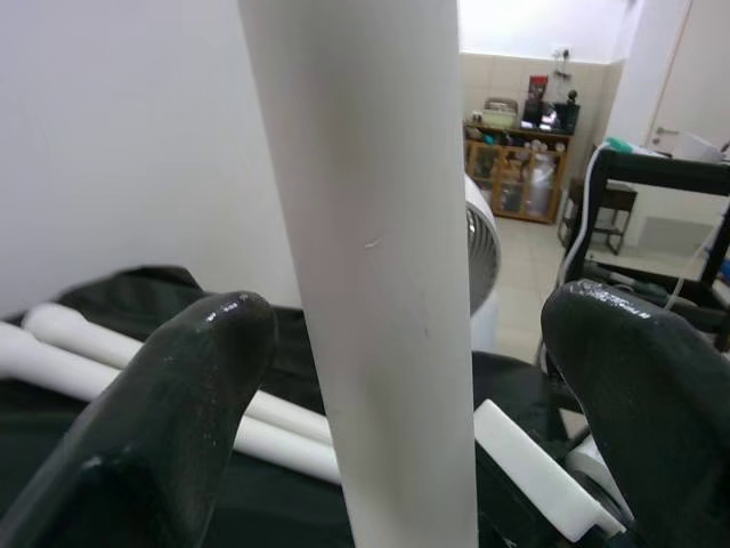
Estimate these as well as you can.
How far away does the spot at pixel <258, 363> sit from the point where this was shot (cm)? Roughly is fine.
9 cm.
depth of the spot at pixel <660, 515>
(in cm) Roughly is fine.
7 cm.
Depth of the spot at pixel <630, 381> from the viewer (cm)? Roughly is fine.
7 cm.
Depth reading at the spot at pixel <345, 164> (cm)? Roughly is fine.
7 cm.
Could you estimate how far the spot at pixel <188, 333> is from the camera (cm)? Roughly is fine.
7 cm.
So how far away from us is the spot at pixel <251, 325> in this picture (cm)? Roughly is fine.
9 cm.
